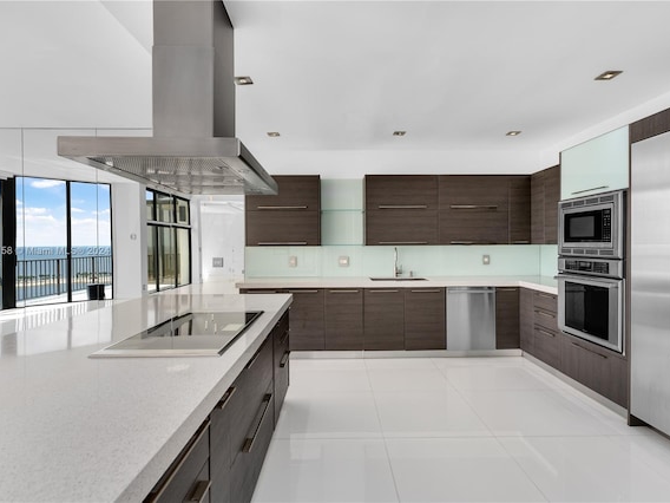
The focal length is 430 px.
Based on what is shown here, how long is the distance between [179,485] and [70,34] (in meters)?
2.67

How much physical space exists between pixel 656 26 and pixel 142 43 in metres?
2.87

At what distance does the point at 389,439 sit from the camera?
279 centimetres

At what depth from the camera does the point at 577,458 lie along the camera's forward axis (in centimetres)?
253

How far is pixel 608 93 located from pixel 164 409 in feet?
12.5

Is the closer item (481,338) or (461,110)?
(461,110)

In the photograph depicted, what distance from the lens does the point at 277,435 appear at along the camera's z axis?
2.87 m

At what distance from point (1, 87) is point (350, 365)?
3946 millimetres

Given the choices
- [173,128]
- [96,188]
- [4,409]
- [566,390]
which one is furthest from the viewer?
[96,188]

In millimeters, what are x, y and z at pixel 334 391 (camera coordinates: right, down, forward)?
(-5, 1216, 3733)

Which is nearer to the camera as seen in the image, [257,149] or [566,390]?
[566,390]

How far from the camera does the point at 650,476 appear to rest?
7.61ft

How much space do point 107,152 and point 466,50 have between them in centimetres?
209

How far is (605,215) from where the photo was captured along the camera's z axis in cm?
312

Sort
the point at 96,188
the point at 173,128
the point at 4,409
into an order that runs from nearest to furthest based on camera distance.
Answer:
the point at 4,409
the point at 173,128
the point at 96,188

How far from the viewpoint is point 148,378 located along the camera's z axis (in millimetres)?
1311

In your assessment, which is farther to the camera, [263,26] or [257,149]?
[257,149]

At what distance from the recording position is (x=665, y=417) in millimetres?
2596

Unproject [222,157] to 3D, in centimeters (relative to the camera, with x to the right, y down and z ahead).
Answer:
(-50, -42, 192)

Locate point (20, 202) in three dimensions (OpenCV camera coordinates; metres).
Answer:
(-3.10, -0.48, 4.24)

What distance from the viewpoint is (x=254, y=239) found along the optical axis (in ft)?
16.4

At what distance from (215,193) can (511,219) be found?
3503 millimetres

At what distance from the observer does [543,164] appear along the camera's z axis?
5340 mm
